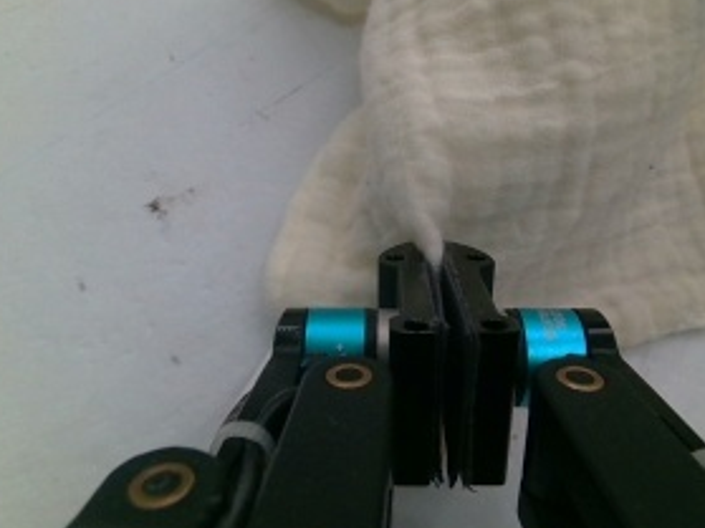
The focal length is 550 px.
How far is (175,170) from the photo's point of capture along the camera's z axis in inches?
6.04

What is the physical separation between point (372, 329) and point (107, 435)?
68 mm

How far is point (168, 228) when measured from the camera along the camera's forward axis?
0.470 ft

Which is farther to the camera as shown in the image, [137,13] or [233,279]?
[137,13]

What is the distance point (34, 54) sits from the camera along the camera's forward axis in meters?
0.178

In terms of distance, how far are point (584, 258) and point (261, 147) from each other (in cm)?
9.2

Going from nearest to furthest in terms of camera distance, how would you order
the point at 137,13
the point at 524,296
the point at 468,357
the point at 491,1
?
the point at 468,357 → the point at 491,1 → the point at 524,296 → the point at 137,13

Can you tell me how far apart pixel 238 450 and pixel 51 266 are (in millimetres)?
97

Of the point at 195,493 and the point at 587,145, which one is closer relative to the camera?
the point at 195,493

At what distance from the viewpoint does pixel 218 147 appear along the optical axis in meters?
0.158

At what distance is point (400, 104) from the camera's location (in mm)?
102

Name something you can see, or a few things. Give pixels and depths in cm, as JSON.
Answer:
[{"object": "cloth", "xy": [622, 150], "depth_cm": 10.4}]

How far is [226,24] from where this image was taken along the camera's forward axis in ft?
0.612

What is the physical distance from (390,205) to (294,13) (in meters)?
0.111

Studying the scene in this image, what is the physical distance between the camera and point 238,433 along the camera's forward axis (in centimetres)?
6.8

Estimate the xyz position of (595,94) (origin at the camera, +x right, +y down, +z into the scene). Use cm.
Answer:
(4.4, -3.1, 9.6)

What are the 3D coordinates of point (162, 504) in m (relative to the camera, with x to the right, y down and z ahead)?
(-0.019, 0.024, 0.055)

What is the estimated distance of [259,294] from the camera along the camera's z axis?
13.3 cm
